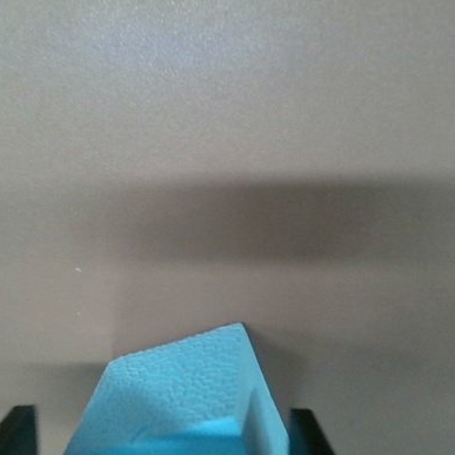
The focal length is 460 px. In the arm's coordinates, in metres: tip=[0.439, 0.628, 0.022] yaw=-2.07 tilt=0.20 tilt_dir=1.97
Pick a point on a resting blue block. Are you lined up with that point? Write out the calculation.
Resting blue block: at (176, 453)
Spot straight below the gripper: (166, 421)
Error right in the image: about 0.008 m
Error up in the image: about 0.009 m (measured parallel to the ground, though from here the point appears below the landing spot)
Image right, in the arm's axes = (cos(yaw), sin(yaw)) = (cos(-2.07), sin(-2.07)) = (-0.479, -0.878)
Image up, in the arm's axes = (-sin(yaw), cos(yaw)) = (0.878, -0.479)
Move = error right * image right + error up * image up = 0.008 * (-0.479, -0.878) + 0.009 * (0.878, -0.479) = (0.004, -0.011) m
Target = tip + move = (0.439, 0.628) + (0.004, -0.011) = (0.443, 0.617) m
Length of the move = sqrt(0.004^2 + (-0.011)^2) = 0.012 m
Lined up (within 0.02 m)? 0.012 < 0.02, so yes
